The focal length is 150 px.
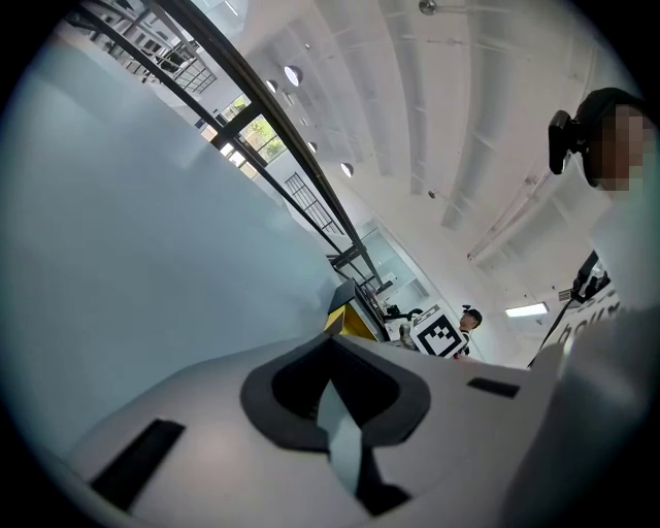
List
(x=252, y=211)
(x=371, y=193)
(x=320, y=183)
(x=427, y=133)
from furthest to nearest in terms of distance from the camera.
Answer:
(x=371, y=193)
(x=427, y=133)
(x=320, y=183)
(x=252, y=211)

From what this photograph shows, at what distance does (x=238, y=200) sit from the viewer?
322mm

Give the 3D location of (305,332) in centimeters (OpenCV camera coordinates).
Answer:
(-4.0, 11.8, 23.9)

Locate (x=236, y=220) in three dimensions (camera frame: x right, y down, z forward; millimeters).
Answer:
(-179, -78, 266)

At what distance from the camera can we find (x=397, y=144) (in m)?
3.280

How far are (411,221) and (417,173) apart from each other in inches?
55.01

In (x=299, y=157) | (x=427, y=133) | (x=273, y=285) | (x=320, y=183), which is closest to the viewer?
(x=273, y=285)

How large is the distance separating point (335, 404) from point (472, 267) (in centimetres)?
504.9

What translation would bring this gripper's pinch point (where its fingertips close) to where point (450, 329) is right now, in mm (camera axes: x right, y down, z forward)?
(157, 41, 63)

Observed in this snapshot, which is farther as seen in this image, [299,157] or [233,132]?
[299,157]

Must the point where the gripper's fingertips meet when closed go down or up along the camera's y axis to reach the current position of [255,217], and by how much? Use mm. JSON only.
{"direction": "up", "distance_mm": 162}

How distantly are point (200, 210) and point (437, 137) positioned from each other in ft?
13.010

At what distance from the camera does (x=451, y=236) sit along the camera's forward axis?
12.089 feet

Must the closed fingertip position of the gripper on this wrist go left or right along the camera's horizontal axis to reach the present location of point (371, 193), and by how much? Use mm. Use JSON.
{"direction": "right", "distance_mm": 1381}

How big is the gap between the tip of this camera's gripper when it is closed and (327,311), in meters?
0.281

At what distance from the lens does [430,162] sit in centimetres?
291.3

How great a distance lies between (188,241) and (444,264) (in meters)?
5.140

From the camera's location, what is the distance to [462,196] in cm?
264.5

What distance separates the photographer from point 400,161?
3673 millimetres

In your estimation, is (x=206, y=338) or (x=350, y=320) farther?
(x=350, y=320)

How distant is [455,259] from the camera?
3.698 meters

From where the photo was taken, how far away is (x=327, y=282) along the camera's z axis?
0.564m

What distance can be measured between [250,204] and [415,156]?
14.458 ft

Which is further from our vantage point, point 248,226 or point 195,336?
point 248,226

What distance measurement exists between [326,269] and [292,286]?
1.279 ft

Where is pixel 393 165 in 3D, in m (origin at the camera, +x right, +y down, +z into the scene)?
(1.866, -2.826, 3.998)

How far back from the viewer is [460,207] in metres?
2.899
